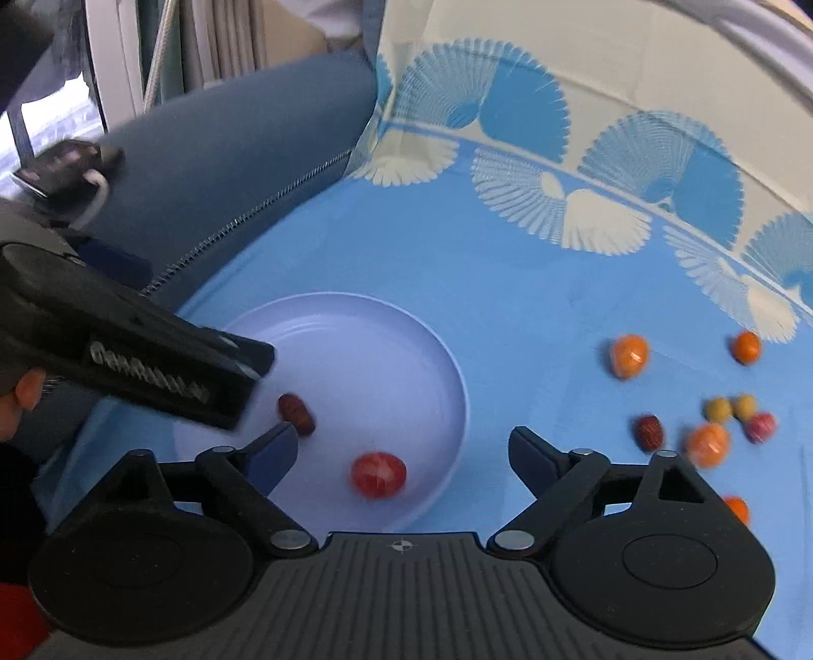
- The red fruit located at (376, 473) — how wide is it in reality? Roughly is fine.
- 33 mm
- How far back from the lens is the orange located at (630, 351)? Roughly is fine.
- 285 mm
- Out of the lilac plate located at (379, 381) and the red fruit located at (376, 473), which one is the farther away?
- The lilac plate
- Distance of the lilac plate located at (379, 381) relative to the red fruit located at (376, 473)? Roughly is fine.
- 82 mm
